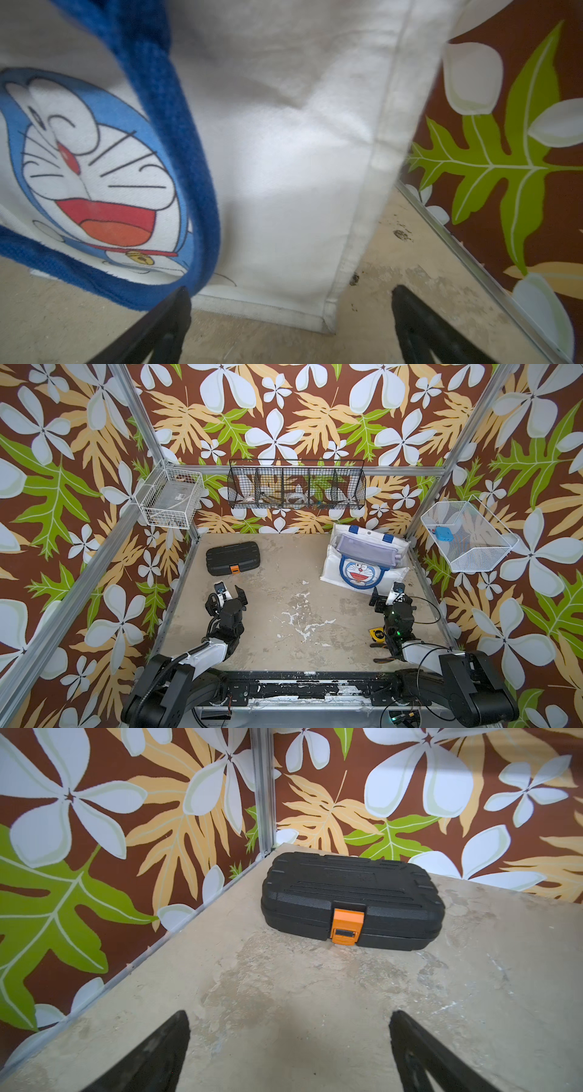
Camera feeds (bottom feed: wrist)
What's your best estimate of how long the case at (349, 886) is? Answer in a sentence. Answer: I'd put the case at (349, 886) at 23.1 cm.
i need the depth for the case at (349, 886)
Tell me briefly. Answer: 28.0 cm, roughly.
